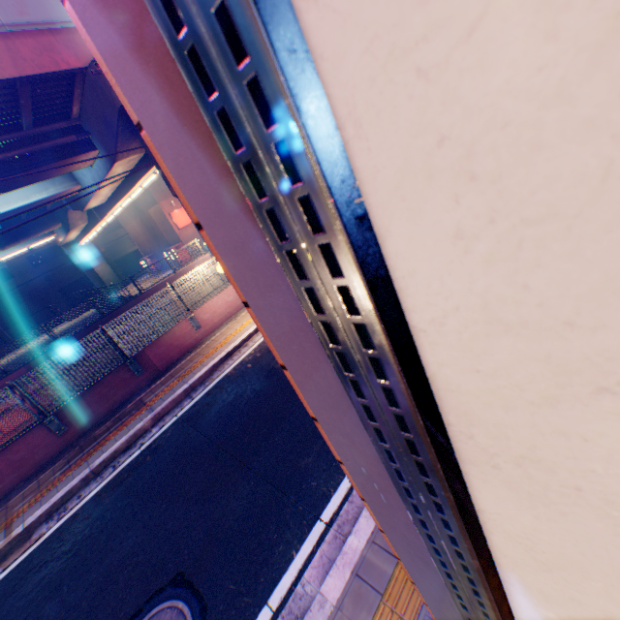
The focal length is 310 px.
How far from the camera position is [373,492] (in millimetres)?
937

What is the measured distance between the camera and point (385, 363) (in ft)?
1.46

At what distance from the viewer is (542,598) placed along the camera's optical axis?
0.69 meters

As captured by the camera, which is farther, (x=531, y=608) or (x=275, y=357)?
(x=275, y=357)

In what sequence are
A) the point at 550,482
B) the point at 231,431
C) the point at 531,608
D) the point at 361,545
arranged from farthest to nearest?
the point at 231,431 > the point at 361,545 > the point at 531,608 > the point at 550,482

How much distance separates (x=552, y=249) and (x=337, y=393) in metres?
0.51

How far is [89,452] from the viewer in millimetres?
7766

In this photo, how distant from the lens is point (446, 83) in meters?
0.26

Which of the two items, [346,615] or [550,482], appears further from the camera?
[346,615]

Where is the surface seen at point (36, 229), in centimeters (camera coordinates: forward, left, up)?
(2456, 2168, 641)

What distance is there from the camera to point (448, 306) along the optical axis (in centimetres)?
39

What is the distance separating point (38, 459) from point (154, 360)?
3580 millimetres

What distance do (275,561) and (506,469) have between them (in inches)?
178

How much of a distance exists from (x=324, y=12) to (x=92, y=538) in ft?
25.9

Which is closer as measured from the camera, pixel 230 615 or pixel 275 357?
pixel 230 615

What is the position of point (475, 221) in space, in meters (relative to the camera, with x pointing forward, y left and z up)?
(0.31, -0.17, 0.09)

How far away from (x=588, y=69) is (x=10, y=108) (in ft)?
54.1

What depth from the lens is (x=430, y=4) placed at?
0.78 feet

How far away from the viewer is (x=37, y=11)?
9.48m

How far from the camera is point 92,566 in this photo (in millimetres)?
5047

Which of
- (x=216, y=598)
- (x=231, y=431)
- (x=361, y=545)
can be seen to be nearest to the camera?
(x=361, y=545)

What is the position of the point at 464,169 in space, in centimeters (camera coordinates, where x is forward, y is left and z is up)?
(29, -14, 13)

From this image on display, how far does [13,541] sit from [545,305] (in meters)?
9.67
